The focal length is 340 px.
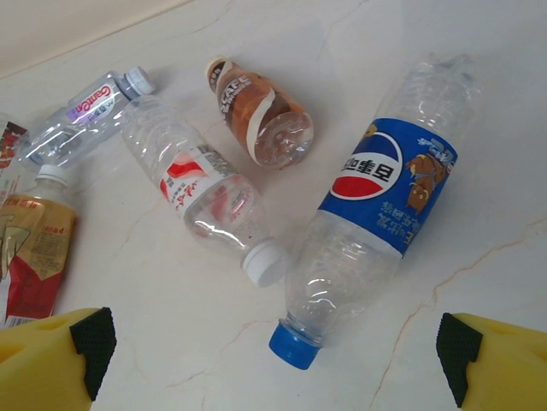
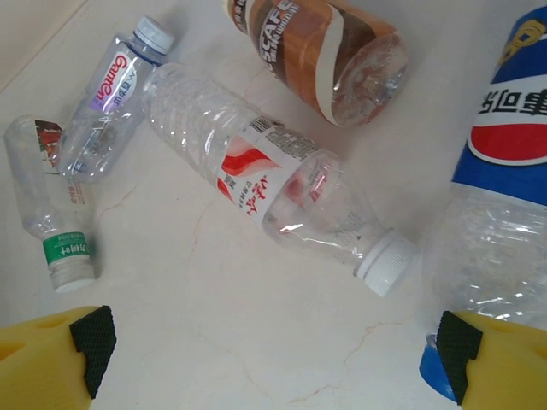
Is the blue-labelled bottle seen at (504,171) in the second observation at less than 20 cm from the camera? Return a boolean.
True
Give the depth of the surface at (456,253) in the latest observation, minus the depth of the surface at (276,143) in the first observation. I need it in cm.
-12.3 cm
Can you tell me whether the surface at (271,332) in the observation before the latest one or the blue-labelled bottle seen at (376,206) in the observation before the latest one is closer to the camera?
The blue-labelled bottle seen at (376,206) in the observation before the latest one
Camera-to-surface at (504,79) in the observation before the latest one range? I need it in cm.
~26.0 cm
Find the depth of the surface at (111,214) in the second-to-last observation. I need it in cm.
~36.8 cm
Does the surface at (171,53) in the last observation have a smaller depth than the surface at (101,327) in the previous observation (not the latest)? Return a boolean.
False
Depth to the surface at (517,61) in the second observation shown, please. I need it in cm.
~13.8 cm
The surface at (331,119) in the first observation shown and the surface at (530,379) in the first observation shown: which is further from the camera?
The surface at (331,119) in the first observation shown
